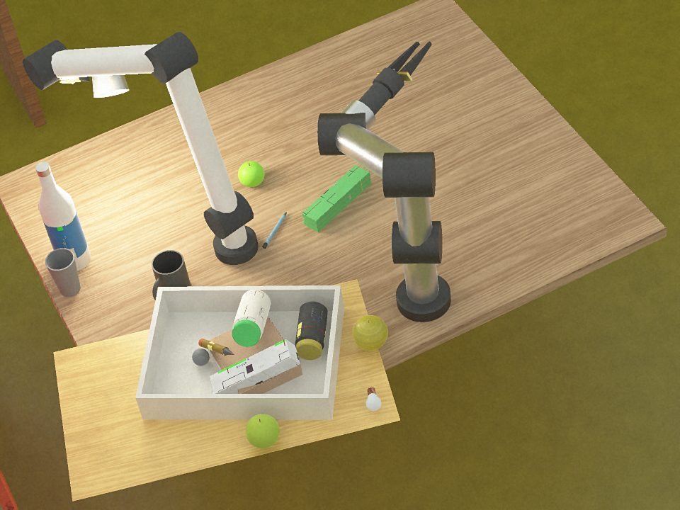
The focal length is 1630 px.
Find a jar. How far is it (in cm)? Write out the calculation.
Location: (311, 330)
Opposite edges: (307, 359), (314, 302)
Apparent size = √((314 − 307)² + (359 − 302)²) = 57 px
Actual size ≈ 12.7 cm
Distance = focal length × actual size / apparent size = 1630 × 12.7 / 57 = 363.2 cm
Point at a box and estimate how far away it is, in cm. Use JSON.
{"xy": [336, 198], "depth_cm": 371.8}
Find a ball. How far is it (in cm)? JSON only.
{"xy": [200, 357], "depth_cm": 345.5}
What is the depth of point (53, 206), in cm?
356.4
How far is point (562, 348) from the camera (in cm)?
418.0
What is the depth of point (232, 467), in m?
4.05
